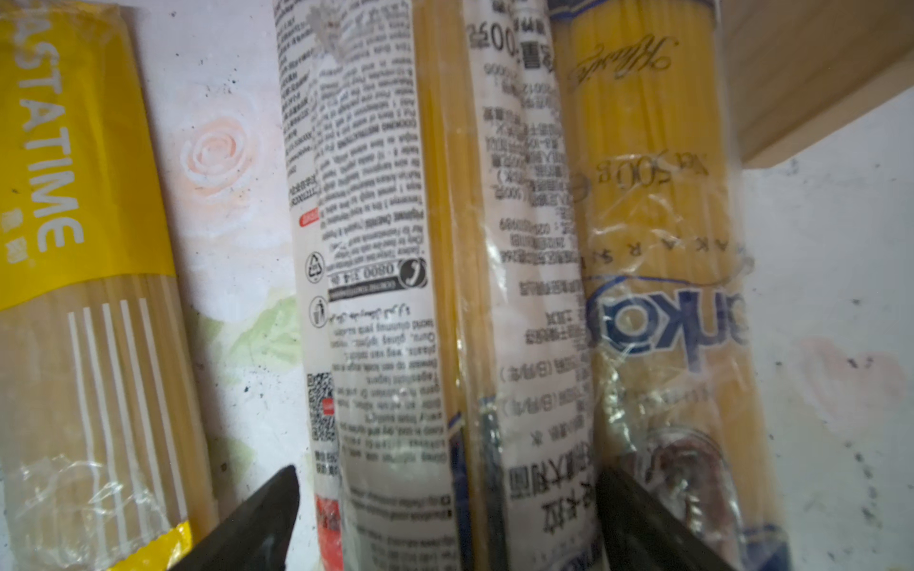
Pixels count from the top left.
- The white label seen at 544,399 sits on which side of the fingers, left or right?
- Right.
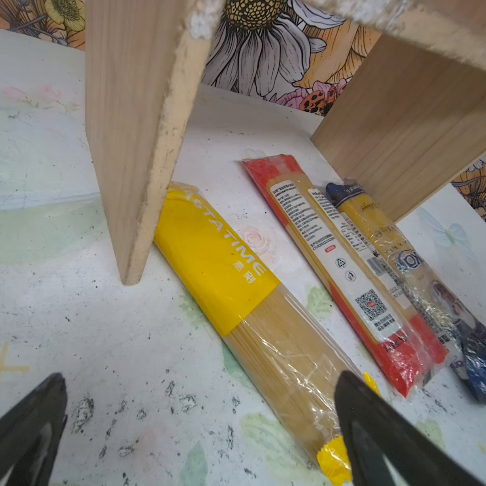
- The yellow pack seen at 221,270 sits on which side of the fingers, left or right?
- Right.
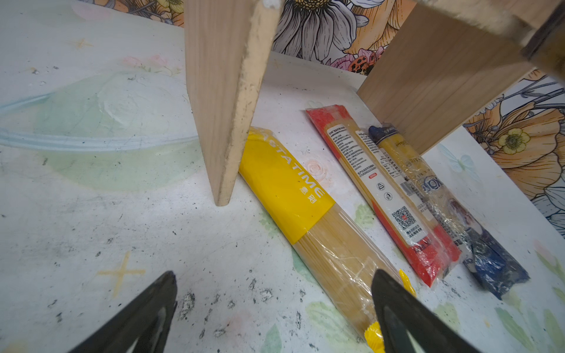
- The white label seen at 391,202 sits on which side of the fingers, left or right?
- Right.
